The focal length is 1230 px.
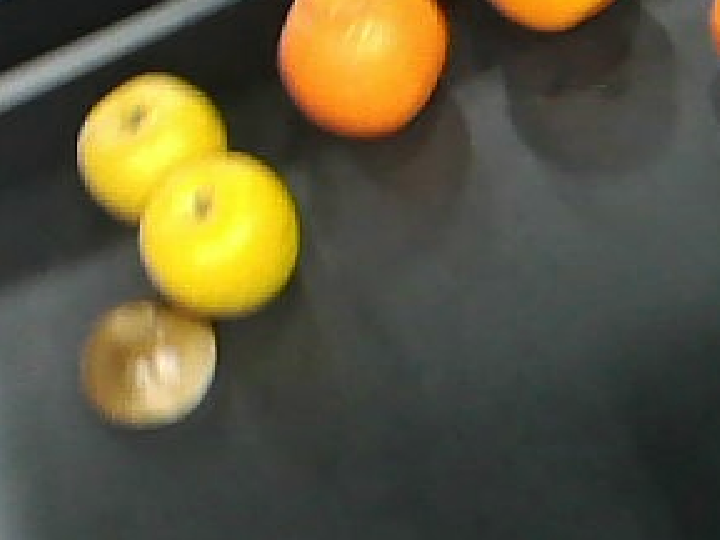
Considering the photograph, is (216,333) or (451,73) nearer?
(216,333)

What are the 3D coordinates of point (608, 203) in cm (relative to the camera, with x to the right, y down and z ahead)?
(12.7, -3.4, 62.8)

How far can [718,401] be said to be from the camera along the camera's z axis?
552 millimetres

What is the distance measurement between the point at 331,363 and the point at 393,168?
0.408 ft

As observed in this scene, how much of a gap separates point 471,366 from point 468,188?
0.109 metres

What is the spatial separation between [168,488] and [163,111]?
0.202 meters

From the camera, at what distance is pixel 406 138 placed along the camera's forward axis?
0.694 meters

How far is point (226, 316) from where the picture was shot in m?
0.657

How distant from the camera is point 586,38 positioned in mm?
698

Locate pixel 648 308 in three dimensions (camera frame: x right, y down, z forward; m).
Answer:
(0.138, 0.019, 0.589)

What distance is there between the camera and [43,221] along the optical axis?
0.740m

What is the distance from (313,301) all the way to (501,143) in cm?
13.5

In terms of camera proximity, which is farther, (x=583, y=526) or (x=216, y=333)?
(x=216, y=333)

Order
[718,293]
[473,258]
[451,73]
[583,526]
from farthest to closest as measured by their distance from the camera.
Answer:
[451,73] → [473,258] → [718,293] → [583,526]

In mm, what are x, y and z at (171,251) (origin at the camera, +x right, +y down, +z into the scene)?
(-94, -9, 616)

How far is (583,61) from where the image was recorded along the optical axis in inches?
27.12

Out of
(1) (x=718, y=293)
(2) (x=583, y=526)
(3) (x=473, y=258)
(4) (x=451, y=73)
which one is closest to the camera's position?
(2) (x=583, y=526)

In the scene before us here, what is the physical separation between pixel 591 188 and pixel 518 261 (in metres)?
0.056

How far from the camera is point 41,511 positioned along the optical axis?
0.621m

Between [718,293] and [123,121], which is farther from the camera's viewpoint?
[123,121]

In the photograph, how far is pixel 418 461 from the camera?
577 mm

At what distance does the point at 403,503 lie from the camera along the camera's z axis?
0.567 meters
